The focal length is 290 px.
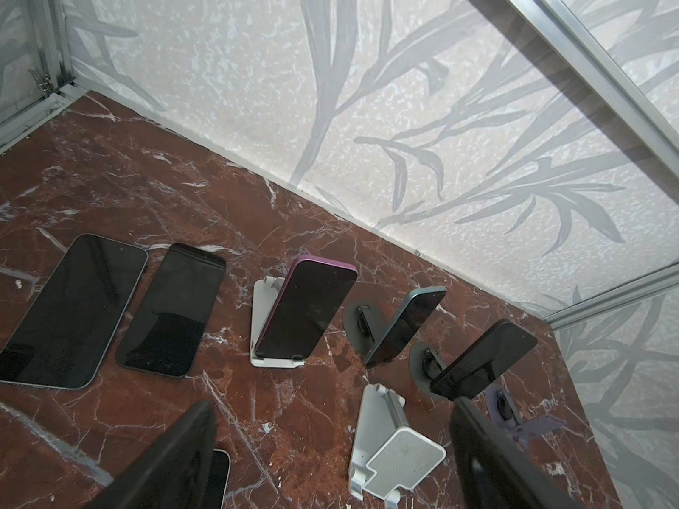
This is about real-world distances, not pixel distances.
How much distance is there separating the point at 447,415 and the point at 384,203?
1.213ft

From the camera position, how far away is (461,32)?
0.380 metres

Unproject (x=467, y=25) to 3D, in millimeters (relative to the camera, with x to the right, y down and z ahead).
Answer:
(166, -278, 374)

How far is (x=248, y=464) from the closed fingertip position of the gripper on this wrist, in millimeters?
266

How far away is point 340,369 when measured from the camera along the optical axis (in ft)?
1.318

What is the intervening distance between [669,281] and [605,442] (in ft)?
1.198

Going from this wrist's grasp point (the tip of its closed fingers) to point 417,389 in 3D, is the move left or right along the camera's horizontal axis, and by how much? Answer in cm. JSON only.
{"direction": "right", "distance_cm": 12.5}

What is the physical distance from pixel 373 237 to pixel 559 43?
37.2cm

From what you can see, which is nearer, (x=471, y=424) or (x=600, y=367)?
(x=471, y=424)

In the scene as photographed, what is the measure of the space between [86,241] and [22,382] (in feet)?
0.448

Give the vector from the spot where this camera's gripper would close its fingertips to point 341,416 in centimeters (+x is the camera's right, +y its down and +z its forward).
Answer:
(0.6, 14.4, 27.5)

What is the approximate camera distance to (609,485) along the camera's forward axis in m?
0.581

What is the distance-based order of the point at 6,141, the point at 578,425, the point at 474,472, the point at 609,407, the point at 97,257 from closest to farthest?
the point at 474,472 < the point at 97,257 < the point at 6,141 < the point at 578,425 < the point at 609,407

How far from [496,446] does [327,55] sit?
18.13 inches

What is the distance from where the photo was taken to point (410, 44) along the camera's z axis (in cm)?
39.3

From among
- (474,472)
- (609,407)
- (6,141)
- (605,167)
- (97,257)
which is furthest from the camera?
(609,407)

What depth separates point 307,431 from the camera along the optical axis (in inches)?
13.35

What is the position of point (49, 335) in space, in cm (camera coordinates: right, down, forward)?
(-26.8, 7.0, 25.7)

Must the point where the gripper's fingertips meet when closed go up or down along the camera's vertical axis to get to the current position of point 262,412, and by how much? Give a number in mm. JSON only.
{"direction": "down", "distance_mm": 118}

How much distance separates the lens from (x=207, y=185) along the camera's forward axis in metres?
0.440

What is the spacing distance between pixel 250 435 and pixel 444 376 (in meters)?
0.269

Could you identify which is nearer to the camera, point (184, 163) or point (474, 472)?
point (474, 472)

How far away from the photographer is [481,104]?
444 mm

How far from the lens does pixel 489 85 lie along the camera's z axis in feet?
1.390

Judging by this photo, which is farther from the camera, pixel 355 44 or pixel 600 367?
pixel 600 367

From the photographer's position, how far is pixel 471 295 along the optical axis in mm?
668

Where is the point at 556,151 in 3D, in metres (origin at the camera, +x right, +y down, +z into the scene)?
(0.367, -0.162, 0.490)
